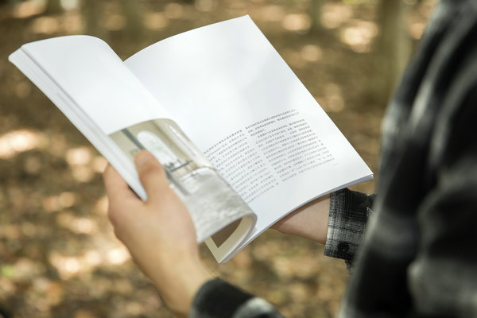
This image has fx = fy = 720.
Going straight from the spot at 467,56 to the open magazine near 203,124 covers 33.8 cm.
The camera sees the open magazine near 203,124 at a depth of 73.8 cm.
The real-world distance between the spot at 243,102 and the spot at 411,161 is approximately 31.3 cm.
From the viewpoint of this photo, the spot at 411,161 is 47.4 cm away.
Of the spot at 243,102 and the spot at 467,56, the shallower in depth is the spot at 467,56.
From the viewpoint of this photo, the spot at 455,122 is 45.2 cm away.
